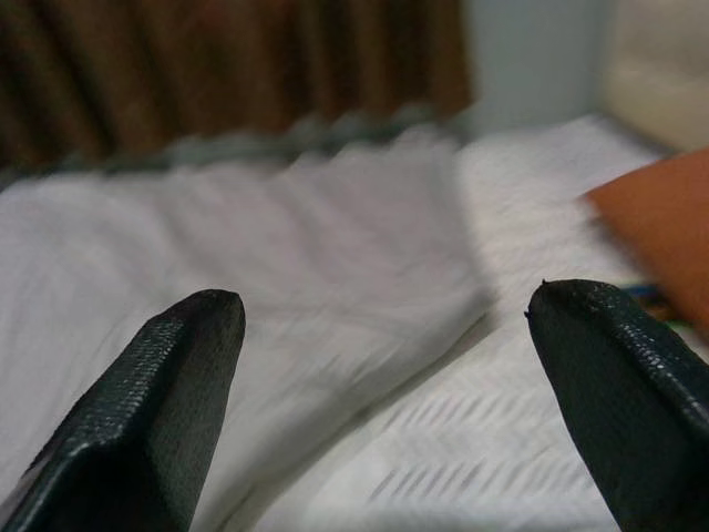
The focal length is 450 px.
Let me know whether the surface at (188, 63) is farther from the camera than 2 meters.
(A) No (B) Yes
A
